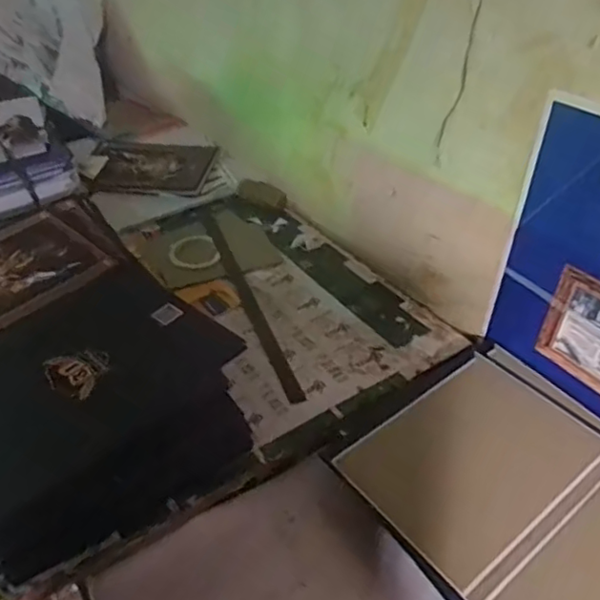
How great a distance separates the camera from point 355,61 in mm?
926

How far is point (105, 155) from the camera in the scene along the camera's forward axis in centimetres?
136.3

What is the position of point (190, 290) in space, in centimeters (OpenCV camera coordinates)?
(-19.1, -1.7, 101.2)

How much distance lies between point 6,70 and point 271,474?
1.24 metres

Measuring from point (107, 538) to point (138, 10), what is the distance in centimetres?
136.7

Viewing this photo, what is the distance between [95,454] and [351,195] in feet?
2.05

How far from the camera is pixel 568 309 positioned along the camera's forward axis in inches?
30.95

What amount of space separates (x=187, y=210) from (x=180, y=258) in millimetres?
184

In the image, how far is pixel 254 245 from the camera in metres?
1.12

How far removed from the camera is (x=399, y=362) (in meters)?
0.90

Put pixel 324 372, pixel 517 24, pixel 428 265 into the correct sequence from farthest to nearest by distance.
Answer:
1. pixel 428 265
2. pixel 324 372
3. pixel 517 24

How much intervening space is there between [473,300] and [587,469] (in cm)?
27.5

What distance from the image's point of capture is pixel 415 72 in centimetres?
83.2

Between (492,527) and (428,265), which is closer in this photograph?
(492,527)

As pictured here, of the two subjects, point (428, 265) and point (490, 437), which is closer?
point (490, 437)

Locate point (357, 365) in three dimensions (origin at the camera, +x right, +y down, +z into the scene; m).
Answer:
(0.082, 0.095, 0.893)

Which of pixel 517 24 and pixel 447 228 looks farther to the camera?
pixel 447 228

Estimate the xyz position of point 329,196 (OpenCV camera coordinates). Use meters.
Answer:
(0.054, -0.196, 1.116)

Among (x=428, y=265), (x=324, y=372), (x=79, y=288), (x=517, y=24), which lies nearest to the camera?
(x=517, y=24)

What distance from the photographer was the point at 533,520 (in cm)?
70.5

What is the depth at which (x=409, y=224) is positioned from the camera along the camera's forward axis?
3.185ft

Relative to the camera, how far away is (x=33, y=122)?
123.0 centimetres

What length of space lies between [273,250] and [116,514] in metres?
0.56
